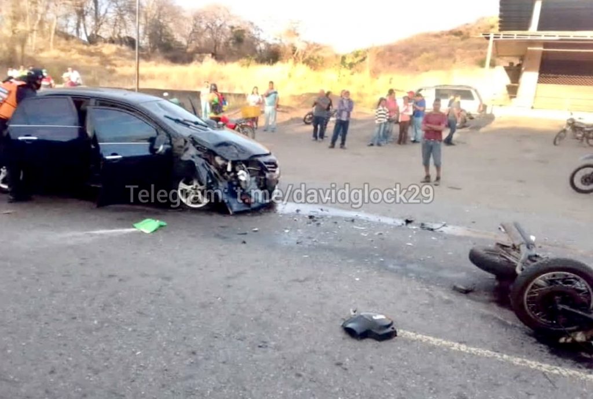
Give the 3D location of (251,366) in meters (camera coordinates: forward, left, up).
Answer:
(3.34, 0.28, -1.03)

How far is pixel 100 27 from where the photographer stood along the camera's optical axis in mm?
56312

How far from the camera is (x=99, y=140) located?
22.0ft

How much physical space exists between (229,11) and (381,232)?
52.1m

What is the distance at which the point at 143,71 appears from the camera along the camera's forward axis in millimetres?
40594

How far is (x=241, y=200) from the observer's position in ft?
23.3

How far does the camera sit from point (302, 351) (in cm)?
354

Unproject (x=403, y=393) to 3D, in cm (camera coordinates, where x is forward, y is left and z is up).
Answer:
(311, -61, -111)

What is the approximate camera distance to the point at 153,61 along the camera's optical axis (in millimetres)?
49094

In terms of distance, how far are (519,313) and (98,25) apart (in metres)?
59.8

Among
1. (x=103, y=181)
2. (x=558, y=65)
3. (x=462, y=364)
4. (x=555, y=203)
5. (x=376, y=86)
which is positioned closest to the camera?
(x=462, y=364)

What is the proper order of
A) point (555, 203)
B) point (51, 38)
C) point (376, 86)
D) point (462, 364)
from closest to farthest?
1. point (462, 364)
2. point (555, 203)
3. point (376, 86)
4. point (51, 38)

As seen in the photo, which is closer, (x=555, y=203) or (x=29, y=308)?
(x=29, y=308)

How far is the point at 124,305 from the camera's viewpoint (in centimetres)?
413

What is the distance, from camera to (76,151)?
6.84m

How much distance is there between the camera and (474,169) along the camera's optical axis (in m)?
12.8

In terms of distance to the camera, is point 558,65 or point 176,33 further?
point 176,33

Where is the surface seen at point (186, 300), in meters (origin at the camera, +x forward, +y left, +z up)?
(4.28, 0.87, -0.80)

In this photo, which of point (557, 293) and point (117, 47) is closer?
point (557, 293)

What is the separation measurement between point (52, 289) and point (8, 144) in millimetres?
3409

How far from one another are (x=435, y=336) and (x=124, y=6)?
192 ft

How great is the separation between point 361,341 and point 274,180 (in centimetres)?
405

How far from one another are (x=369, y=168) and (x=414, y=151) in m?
3.42
